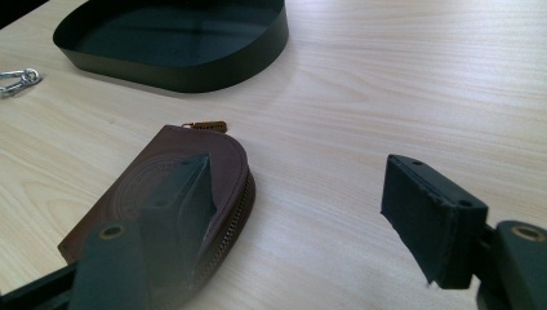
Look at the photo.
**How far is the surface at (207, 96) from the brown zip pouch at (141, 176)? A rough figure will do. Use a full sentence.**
The 3D distance between the surface at (207, 96) and the brown zip pouch at (141, 176) comes to 0.10 m.

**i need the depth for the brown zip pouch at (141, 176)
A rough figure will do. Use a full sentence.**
The estimated depth of the brown zip pouch at (141, 176) from the camera is 0.17 m.

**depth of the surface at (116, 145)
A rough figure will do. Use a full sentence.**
The camera sees the surface at (116, 145) at a depth of 0.23 m.

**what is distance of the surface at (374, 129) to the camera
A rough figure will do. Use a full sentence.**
From the viewpoint of this photo, the surface at (374, 129) is 0.19 m away.

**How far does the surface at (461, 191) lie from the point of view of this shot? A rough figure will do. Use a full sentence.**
Along the camera's viewing axis, the surface at (461, 191) is 0.07 m out.

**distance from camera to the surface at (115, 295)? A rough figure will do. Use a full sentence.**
Along the camera's viewing axis, the surface at (115, 295) is 0.05 m out.

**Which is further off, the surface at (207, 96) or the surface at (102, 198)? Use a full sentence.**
Of the surface at (207, 96) and the surface at (102, 198), the more remote from the camera is the surface at (207, 96).

